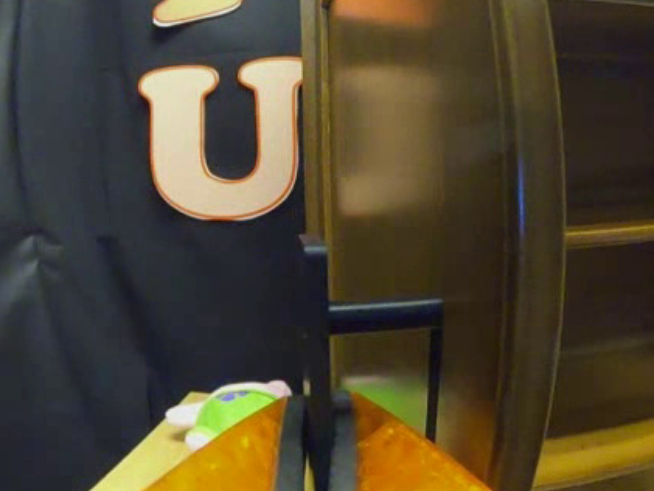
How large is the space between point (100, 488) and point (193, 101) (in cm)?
71.0

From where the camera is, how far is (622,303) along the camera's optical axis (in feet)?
2.309

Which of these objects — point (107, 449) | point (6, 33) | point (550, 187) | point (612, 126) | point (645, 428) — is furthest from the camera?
point (107, 449)

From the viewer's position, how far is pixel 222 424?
593mm

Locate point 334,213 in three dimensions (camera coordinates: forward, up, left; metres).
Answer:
(0.350, 0.025, -0.006)

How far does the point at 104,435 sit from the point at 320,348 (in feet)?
3.217

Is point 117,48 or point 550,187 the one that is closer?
point 550,187

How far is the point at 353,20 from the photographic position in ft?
0.826

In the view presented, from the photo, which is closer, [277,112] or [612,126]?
[612,126]

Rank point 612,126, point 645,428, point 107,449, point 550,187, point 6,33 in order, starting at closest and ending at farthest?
point 550,187 → point 645,428 → point 612,126 → point 6,33 → point 107,449

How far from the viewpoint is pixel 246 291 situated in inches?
35.21

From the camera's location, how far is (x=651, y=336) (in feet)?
2.296

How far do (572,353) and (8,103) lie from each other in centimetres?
110.6

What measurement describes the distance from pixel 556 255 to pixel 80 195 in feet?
3.074

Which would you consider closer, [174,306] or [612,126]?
[612,126]

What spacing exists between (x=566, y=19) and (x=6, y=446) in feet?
3.483

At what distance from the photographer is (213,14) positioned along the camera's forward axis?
784 millimetres

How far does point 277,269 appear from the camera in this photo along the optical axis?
0.873 metres

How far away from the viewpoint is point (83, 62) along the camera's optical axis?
2.739 ft

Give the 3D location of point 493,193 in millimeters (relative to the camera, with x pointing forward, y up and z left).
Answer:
(110, 13, -38)

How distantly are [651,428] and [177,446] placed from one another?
0.608m

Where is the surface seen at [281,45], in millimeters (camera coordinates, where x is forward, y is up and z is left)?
(782, 385, 77)

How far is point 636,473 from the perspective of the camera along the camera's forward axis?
16.07 inches
